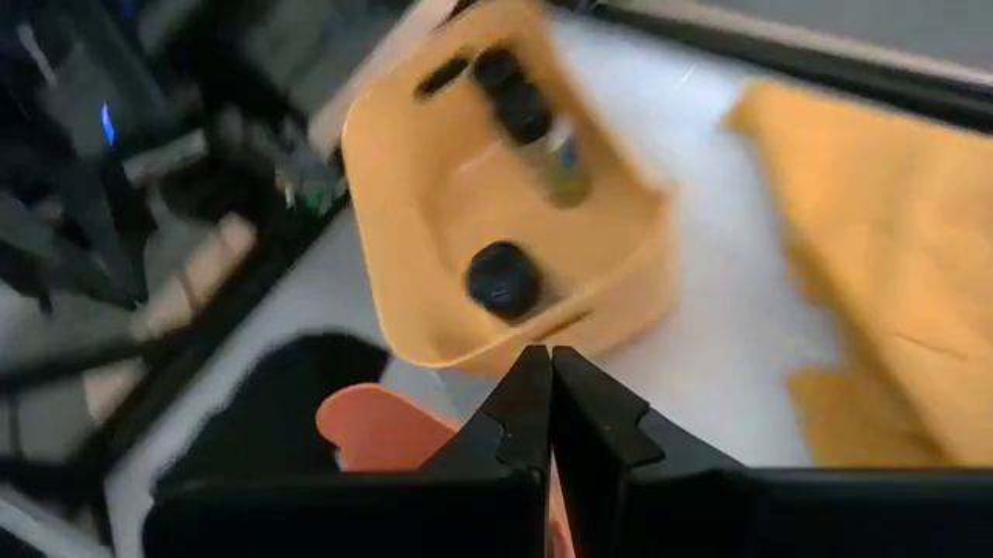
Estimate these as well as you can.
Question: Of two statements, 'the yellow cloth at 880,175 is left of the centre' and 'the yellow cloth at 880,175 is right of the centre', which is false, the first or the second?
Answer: the first

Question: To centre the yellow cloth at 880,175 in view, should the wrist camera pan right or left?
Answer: right

